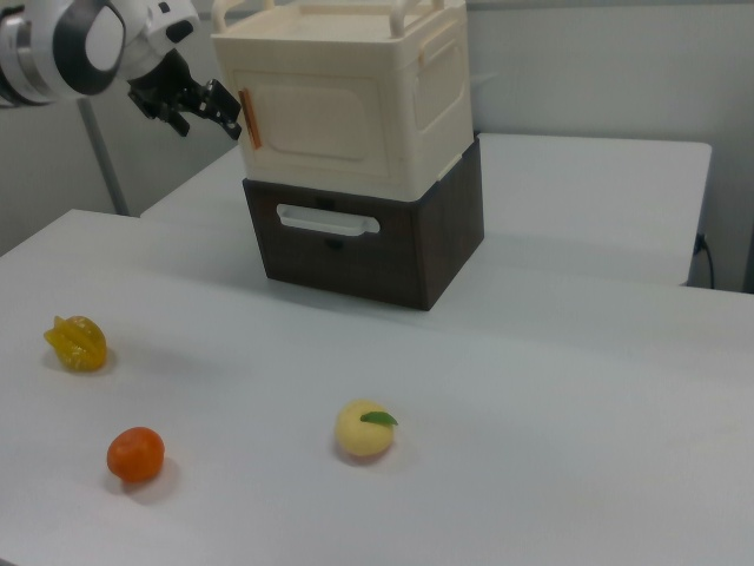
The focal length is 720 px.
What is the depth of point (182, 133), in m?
1.05
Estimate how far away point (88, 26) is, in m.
0.74
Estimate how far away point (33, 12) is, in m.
0.73
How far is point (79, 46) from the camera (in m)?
0.74
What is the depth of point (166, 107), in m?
0.97
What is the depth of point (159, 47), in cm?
86.2
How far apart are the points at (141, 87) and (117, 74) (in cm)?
3.5
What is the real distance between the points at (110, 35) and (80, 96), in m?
0.07
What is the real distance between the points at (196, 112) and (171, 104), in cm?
3.9
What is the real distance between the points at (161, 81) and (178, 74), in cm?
2.5
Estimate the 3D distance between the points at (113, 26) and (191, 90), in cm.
17.0
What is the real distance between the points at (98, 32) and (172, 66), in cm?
15.2
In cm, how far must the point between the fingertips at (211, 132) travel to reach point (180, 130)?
4.6
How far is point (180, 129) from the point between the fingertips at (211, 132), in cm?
4.6
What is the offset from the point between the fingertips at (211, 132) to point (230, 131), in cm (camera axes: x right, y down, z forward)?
3.5, 0.7, -3.9
